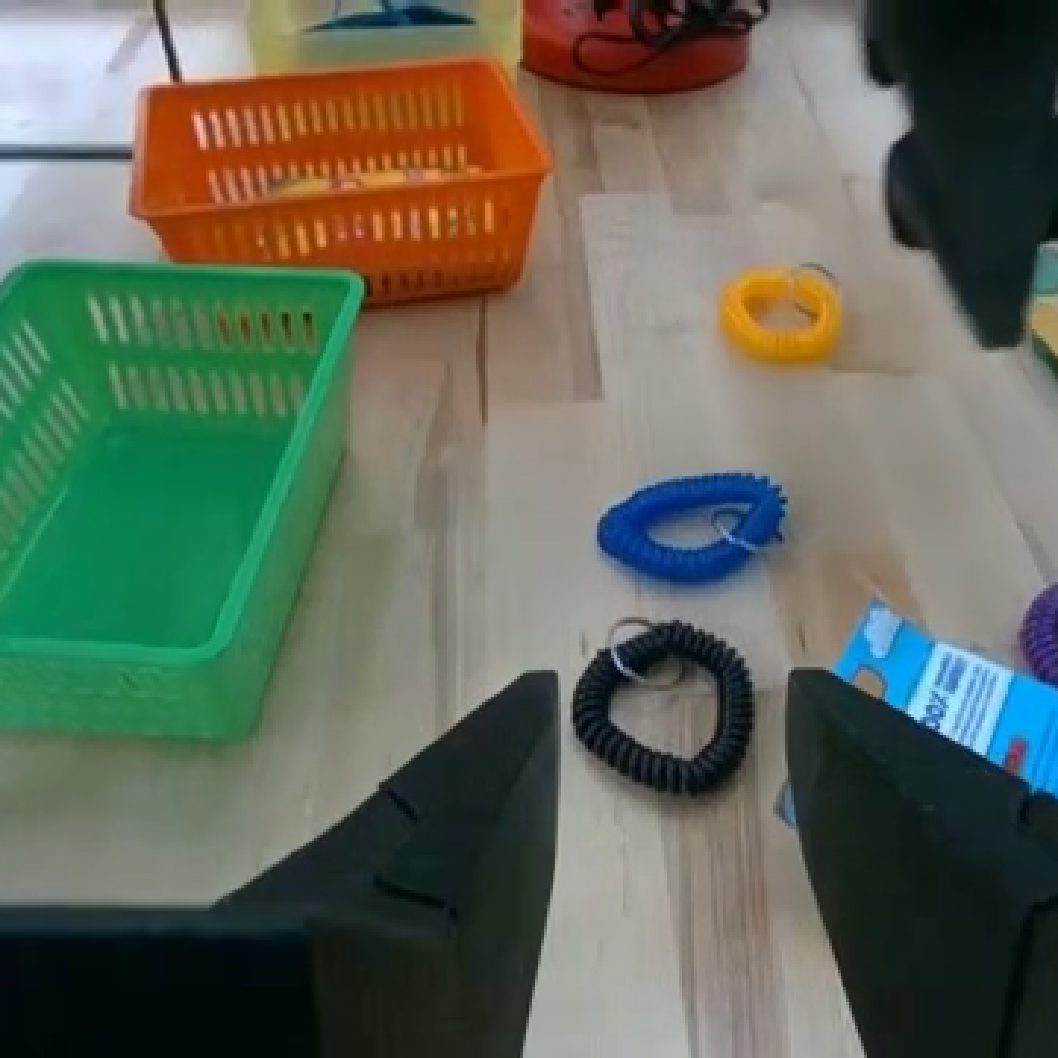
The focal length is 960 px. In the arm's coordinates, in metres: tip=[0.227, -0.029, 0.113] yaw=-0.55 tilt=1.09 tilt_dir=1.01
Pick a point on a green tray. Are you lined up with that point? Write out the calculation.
Green tray: pixel (33, 571)
Going straight down, the gripper lands at: (627, 1036)
Error right in the picture ≈ -0.177 m
Error up in the picture ≈ 0.126 m
Picture right, in the arm's axes = (cos(yaw), sin(yaw)) = (cos(-0.55), sin(-0.55)) = (0.853, -0.523)
Picture up, in the arm's axes = (-sin(yaw), cos(yaw)) = (0.523, 0.853)
Move = error right × picture right + error up × picture up = -0.177 × (0.853, -0.523) + 0.126 × (0.523, 0.853) = (-0.085, 0.200) m
New position = tip + move = (0.227, -0.029) + (-0.085, 0.200) = (0.142, 0.171) m
Distance to move = √((-0.085)² + 0.200²) = 0.217 m
Lined up (within 0.02 m)? 0.217 ≥ 0.02, so no
